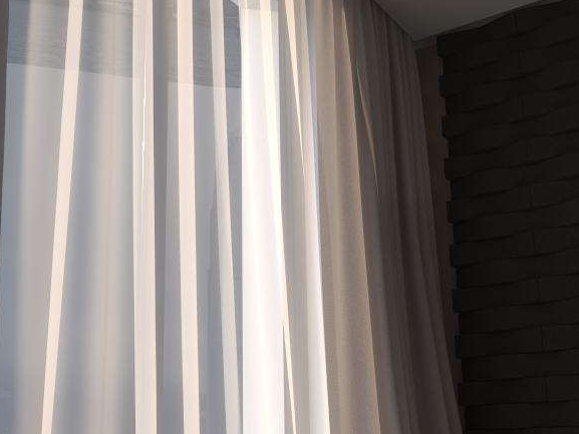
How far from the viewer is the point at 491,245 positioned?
12.3ft

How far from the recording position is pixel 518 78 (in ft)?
12.5

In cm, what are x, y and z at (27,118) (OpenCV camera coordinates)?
(-57, -22, 199)

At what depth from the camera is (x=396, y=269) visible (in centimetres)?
354

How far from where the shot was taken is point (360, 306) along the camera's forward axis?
10.3ft

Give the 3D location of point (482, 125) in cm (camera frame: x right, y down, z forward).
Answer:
(86, -41, 389)

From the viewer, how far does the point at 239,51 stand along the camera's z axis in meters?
2.77

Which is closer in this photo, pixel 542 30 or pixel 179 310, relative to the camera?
pixel 179 310

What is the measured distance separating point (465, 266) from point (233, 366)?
1.65 meters

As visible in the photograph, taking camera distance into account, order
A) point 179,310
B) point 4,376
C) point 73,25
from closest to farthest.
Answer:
1. point 4,376
2. point 73,25
3. point 179,310

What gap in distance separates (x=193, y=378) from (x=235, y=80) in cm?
97

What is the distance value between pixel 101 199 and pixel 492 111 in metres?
2.25

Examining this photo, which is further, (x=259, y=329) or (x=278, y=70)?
(x=278, y=70)

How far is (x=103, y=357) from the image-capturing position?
2051 millimetres

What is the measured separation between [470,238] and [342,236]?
2.74 ft

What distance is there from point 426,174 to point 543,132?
567 millimetres

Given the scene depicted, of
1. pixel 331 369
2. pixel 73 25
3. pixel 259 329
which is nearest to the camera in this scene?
pixel 73 25

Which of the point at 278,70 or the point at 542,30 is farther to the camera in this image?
the point at 542,30

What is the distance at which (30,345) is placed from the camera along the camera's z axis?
186 cm

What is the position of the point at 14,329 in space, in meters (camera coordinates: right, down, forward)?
(-0.56, 0.23, 1.85)

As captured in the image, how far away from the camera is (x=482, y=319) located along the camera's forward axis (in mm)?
3681

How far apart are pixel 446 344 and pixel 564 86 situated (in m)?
1.20

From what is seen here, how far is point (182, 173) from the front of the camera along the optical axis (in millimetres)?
2369
